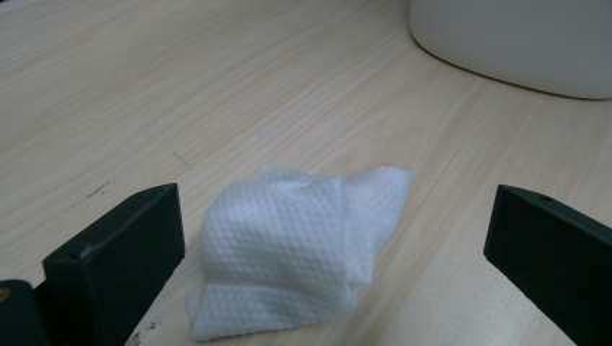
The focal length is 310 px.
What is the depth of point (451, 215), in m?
0.166
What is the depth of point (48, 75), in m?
0.227
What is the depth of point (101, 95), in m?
0.215
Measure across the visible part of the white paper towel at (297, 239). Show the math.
True size ≈ 7.9 cm
Edges: (297, 170), (299, 324)
Size in pixels = sqrt((299 - 297)^2 + (324 - 170)^2) = 154 px
